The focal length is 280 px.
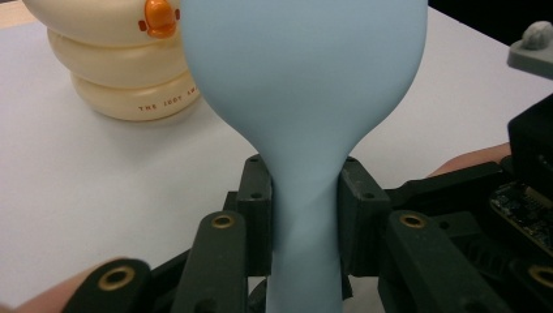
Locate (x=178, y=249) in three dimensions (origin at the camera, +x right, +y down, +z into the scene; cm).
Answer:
(-5.9, 5.7, 17.1)

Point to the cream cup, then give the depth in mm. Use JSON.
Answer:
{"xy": [118, 72], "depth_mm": 176}

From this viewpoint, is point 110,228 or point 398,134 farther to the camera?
point 398,134

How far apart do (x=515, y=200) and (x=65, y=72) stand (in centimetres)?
32.4

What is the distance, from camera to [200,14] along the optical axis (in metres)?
0.073

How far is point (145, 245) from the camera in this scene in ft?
0.558

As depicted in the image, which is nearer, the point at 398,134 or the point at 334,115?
the point at 334,115

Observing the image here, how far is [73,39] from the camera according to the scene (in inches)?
6.64

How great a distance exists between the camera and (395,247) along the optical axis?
6.3 cm

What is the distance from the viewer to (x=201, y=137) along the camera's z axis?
0.226 m

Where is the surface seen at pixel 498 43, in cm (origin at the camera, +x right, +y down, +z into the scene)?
(31.0, -15.6, 38.9)

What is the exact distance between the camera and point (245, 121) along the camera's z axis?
84 millimetres

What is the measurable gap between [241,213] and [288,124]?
0.093ft

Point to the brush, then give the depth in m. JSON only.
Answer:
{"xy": [307, 78], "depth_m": 0.075}

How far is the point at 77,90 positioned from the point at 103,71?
52mm

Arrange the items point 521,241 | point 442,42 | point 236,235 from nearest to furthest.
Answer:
point 236,235 → point 521,241 → point 442,42

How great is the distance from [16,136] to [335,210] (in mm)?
240

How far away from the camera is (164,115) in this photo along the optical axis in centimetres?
21.7

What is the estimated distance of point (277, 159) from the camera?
0.088 m
